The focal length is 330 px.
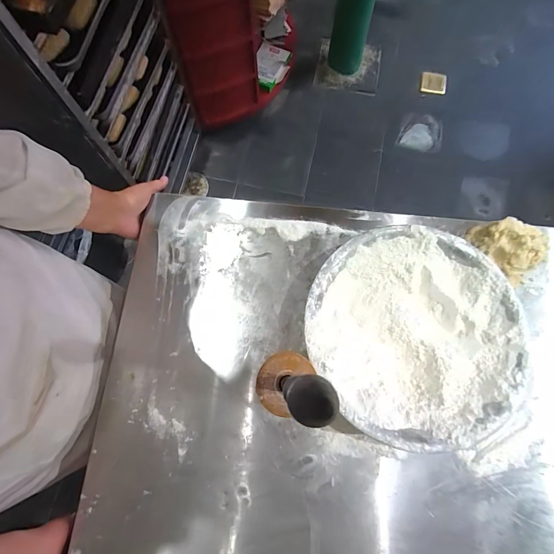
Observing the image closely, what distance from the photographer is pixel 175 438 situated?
1.508ft

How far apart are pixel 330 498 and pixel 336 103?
161.2cm

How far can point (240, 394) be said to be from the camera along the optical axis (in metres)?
0.474

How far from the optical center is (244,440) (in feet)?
1.509

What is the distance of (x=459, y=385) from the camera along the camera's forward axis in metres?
0.436

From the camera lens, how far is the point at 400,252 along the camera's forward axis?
0.468 meters

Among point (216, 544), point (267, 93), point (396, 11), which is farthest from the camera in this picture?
point (396, 11)

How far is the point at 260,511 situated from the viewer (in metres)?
0.440

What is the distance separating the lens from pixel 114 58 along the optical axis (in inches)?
32.01

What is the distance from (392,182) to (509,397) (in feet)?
4.130

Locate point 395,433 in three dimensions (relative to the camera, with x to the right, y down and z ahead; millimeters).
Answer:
(140, 185, 392)

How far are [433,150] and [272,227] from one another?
1275 mm

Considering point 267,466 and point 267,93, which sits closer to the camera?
point 267,466

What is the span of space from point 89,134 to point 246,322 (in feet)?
1.989

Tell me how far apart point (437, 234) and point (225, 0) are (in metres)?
1.030

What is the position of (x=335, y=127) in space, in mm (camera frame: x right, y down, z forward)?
(276, -703, 1554)

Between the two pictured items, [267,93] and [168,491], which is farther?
[267,93]

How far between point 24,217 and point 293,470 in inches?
18.08

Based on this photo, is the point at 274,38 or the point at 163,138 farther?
the point at 274,38

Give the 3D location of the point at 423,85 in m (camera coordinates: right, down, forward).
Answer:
(0.710, -0.927, 1.602)

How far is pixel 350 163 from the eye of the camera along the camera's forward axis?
1.526 metres

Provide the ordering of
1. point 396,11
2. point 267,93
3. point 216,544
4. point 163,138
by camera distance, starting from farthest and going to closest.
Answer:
point 396,11 → point 267,93 → point 163,138 → point 216,544

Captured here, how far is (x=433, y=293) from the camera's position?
467 mm
